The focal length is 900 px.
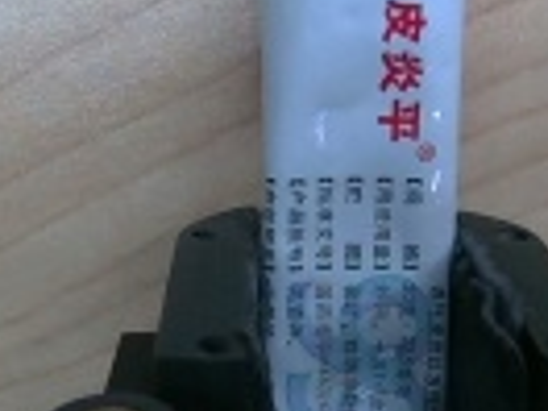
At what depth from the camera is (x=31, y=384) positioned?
0.110 metres

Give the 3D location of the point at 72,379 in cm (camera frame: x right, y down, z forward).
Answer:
(-2.5, 2.2, 11.0)

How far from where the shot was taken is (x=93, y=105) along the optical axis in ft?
0.346

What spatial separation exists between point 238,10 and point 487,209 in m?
0.037

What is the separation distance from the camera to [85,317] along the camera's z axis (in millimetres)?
109

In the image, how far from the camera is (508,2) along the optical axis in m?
0.105

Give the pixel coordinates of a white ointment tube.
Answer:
(359, 193)

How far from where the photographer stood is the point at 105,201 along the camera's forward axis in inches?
4.21

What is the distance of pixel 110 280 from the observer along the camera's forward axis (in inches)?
4.27

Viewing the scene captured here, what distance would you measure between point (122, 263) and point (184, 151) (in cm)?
1.6

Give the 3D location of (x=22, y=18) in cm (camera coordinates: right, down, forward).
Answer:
(-2.9, -2.1, 10.4)

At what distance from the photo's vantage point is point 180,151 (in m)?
0.106

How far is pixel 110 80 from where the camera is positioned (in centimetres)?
10.5
